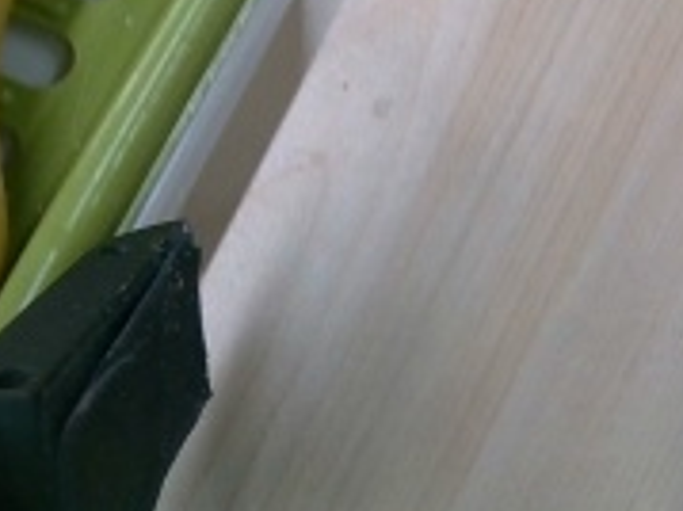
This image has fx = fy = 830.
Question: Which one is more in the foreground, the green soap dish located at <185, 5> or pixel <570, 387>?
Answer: the green soap dish located at <185, 5>

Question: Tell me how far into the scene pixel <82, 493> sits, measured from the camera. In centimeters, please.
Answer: about 7.0 centimeters

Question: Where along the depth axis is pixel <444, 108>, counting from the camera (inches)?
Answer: about 5.8 inches

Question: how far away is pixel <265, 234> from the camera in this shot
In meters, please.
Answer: about 0.141 meters

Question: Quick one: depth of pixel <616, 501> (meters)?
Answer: about 0.137 meters

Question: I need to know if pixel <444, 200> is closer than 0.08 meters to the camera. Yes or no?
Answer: no

